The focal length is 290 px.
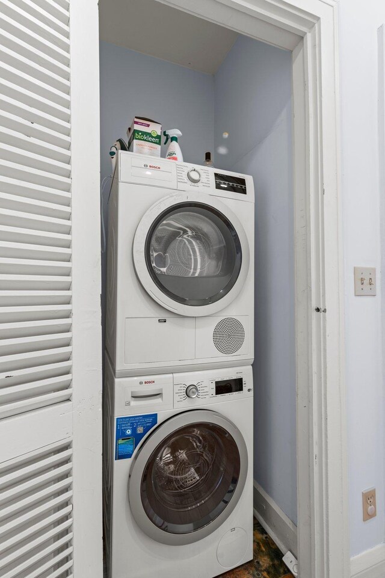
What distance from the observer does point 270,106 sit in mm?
1461

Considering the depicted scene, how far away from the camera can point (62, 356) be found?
0.68 m

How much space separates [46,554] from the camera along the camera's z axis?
62cm

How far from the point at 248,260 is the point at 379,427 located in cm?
86

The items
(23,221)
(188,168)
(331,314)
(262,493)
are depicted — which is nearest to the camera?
(23,221)

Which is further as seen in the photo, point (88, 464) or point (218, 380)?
point (218, 380)

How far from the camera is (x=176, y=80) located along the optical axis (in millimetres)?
2037

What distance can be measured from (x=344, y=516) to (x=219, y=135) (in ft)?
7.22

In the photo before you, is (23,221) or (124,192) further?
(124,192)

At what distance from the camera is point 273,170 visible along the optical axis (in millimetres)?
1433

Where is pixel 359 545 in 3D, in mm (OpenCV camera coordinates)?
(639, 984, 1107)

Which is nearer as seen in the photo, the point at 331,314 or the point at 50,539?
the point at 50,539

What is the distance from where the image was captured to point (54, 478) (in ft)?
2.14

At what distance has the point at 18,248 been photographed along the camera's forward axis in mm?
614

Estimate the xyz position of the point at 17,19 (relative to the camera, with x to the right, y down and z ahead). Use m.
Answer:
(-0.38, -0.58, 0.62)

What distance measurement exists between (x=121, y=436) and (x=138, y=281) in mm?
571

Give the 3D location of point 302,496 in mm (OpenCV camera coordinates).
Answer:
(419, 787, 1097)

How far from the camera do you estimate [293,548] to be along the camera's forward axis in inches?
48.1

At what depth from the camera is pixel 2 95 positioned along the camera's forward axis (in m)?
0.58

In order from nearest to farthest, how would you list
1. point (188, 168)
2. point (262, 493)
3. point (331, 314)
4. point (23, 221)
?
point (23, 221) < point (331, 314) < point (188, 168) < point (262, 493)

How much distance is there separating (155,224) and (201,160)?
1.23m

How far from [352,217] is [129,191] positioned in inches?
34.4

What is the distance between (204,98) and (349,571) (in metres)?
2.70
